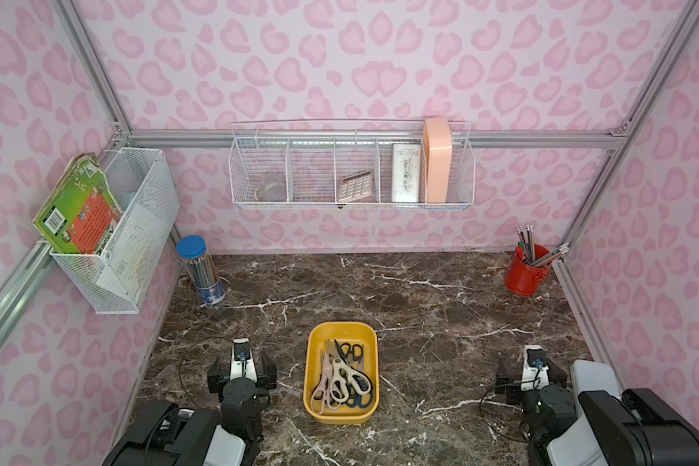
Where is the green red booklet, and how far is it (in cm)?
(79, 211), 73.0 cm
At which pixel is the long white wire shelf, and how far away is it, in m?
(302, 164), 1.020 m
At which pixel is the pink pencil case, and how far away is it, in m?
(438, 131), 0.836 m
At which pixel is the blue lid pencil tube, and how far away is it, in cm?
(211, 289), 108.1 cm
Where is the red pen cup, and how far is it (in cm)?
(522, 276), 110.7 cm
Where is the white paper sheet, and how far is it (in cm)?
(130, 262), 83.9 cm
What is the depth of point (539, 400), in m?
0.722
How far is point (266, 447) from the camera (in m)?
0.863
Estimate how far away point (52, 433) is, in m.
0.753
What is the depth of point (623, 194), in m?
1.017
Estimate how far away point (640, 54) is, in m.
0.849
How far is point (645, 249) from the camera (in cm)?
95.3
